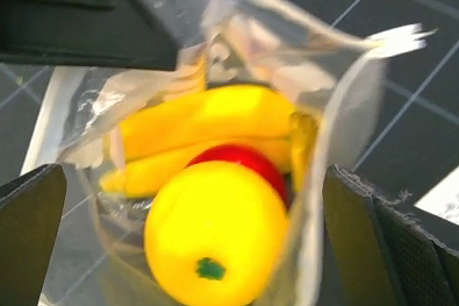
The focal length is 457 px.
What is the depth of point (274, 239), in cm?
24.3
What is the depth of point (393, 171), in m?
0.357
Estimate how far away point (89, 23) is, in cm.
17.0
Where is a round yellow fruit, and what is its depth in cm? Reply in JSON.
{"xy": [215, 237], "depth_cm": 23.7}
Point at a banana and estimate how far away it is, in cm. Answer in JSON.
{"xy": [198, 121], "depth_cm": 33.7}
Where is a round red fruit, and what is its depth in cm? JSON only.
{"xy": [235, 159], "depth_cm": 29.2}
